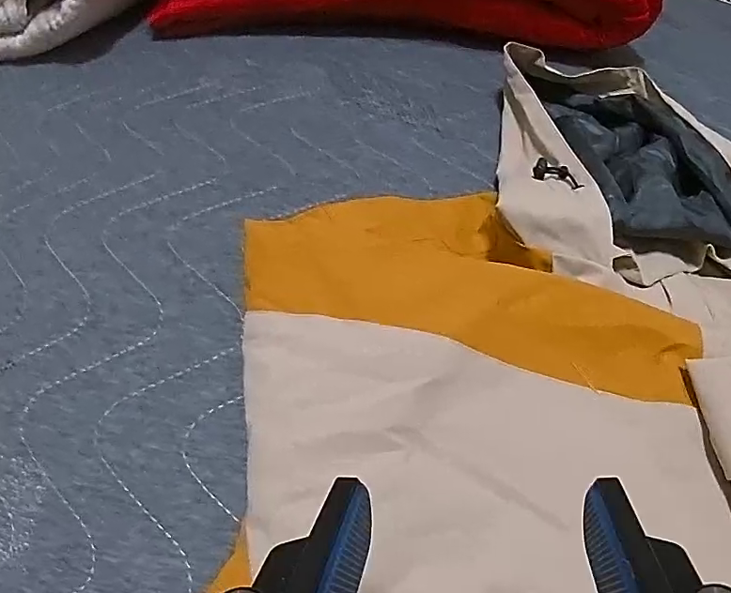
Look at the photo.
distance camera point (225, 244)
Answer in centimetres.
The camera is 38.1 cm from point (225, 244).
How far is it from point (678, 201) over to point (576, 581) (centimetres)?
Somewhere around 25.8 cm.
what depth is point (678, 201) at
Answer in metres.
About 0.343 m from the camera.
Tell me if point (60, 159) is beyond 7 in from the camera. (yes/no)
Yes
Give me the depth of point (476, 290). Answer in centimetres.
About 30.0 cm.
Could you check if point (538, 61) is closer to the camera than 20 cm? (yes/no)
No
